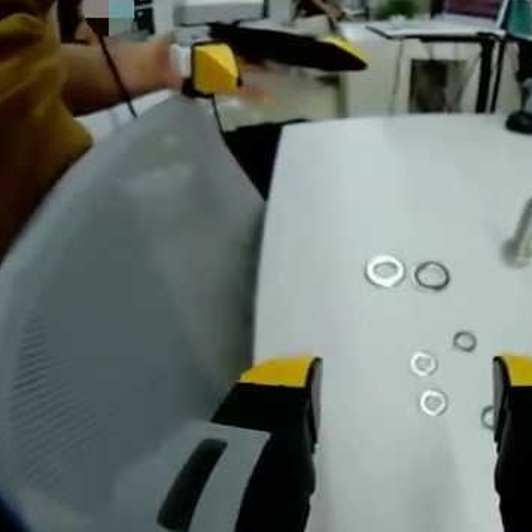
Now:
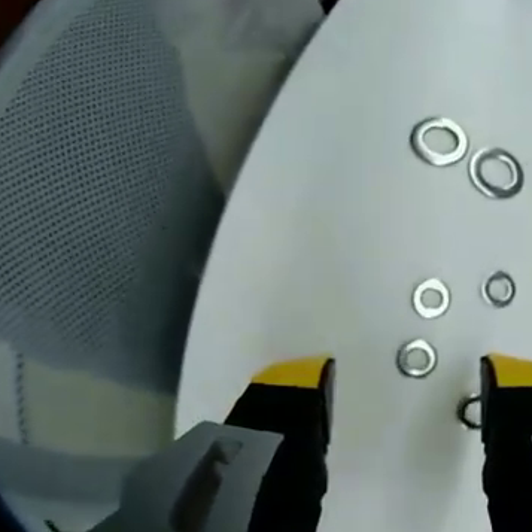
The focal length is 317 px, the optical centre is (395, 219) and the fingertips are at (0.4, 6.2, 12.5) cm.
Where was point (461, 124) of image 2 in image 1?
[394, 255]
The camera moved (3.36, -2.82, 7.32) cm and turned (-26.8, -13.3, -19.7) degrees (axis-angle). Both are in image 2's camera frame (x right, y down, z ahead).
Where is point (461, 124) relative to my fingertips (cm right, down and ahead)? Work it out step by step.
Same point in image 1: (394, 255)
Lens distortion: too large to triangulate
Depth ≈ 19.3 cm
Right of the camera ≈ 4.2 cm
Down from the camera ≈ -6.1 cm
From the fingertips = (right, down, depth) − fingertips = (4.2, -6.1, 19.3) − (0.4, 6.2, 12.5) = (3.8, -12.3, 6.8) cm
Is that point where the fingertips would close? no
